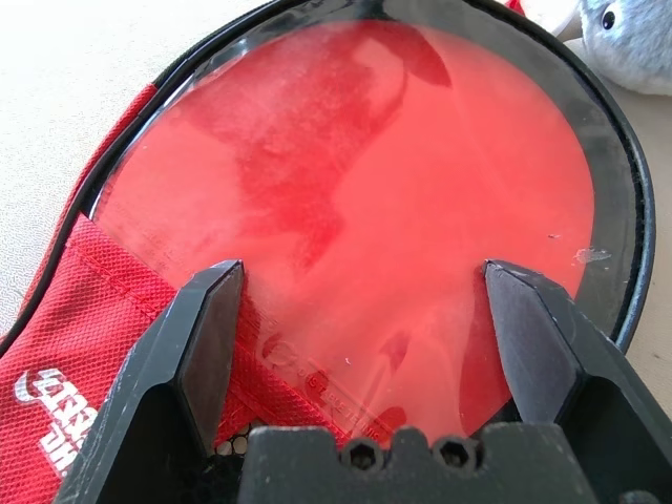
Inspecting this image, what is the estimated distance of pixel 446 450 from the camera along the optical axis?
61mm

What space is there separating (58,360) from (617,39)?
0.228 m

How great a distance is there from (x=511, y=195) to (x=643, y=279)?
46 mm

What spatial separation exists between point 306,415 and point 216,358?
0.097ft

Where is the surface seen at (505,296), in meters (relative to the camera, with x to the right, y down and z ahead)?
(0.046, 0.012, 0.110)

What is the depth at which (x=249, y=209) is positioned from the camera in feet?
0.448

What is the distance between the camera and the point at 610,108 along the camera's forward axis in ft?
0.497

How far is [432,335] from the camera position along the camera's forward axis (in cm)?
12.0

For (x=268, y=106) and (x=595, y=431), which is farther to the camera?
(x=268, y=106)

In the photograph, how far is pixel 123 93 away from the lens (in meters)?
0.175

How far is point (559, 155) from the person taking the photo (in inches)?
5.76

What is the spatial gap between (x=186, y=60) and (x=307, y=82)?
4.7 cm

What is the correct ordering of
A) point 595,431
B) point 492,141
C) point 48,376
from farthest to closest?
point 492,141 → point 48,376 → point 595,431

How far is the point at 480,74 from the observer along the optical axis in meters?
0.162

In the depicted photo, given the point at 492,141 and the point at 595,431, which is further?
the point at 492,141

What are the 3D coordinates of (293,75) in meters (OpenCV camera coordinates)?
(-0.015, -0.069, 0.163)

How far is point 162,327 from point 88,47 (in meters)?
0.166

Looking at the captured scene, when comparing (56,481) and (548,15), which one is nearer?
(56,481)

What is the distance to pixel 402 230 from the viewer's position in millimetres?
134

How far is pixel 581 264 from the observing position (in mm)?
128

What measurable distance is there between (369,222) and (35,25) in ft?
0.622

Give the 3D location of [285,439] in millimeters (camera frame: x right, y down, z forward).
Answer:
(-7, 28, 60)

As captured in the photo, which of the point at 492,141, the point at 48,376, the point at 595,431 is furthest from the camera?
the point at 492,141
